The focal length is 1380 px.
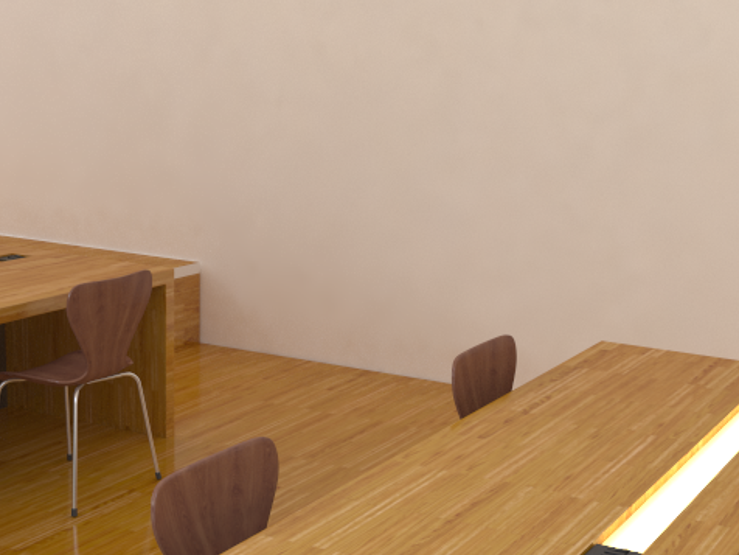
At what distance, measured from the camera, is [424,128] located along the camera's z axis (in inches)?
225

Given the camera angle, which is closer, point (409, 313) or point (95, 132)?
point (409, 313)

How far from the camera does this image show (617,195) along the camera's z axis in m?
5.35

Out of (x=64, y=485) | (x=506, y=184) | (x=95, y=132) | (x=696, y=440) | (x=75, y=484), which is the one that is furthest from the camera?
(x=95, y=132)

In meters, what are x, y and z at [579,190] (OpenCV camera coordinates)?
(0.83, -0.34, 5.43)

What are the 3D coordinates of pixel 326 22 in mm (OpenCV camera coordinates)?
(-173, -1060, 5859)

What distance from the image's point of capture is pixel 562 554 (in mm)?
2320

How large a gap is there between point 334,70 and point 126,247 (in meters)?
1.39

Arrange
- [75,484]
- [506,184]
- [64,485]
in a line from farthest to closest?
[506,184] → [64,485] → [75,484]

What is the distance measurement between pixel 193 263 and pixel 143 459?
174 centimetres

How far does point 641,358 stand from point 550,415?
2.28ft

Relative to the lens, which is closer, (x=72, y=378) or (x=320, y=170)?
(x=72, y=378)

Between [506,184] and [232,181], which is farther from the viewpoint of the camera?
[232,181]

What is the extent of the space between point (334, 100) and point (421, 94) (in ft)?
1.34

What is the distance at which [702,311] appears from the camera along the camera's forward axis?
5253mm

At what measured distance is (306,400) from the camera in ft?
18.0

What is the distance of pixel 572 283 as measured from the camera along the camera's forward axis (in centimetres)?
550

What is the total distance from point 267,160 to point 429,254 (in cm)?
86

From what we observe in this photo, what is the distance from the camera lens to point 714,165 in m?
5.15

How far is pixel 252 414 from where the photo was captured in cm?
526

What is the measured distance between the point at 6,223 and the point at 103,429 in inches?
85.2

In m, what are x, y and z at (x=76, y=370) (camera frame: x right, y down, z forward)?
(-0.91, 0.29, 4.37)

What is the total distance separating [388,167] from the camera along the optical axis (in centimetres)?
582
